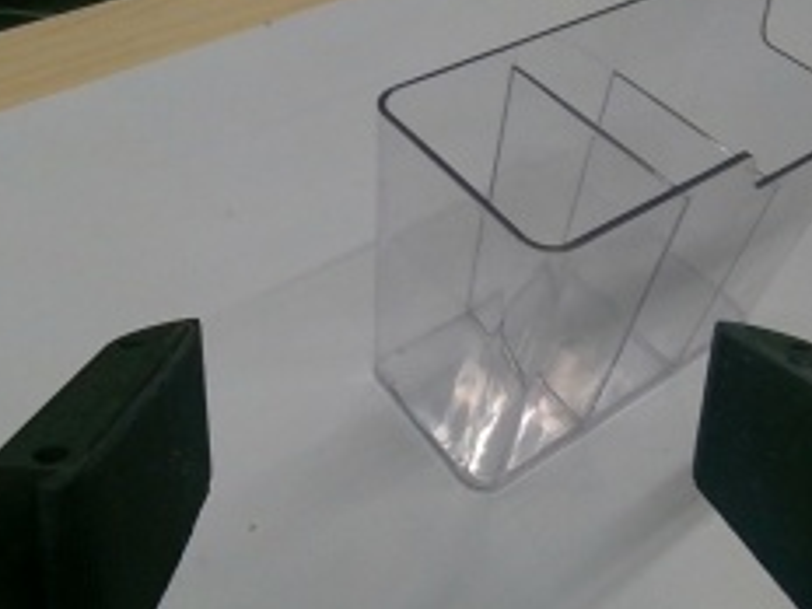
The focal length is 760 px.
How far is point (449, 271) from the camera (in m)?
0.178
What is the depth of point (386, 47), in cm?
36.5
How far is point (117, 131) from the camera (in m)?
0.322
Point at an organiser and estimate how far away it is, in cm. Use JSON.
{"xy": [614, 159], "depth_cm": 18.9}
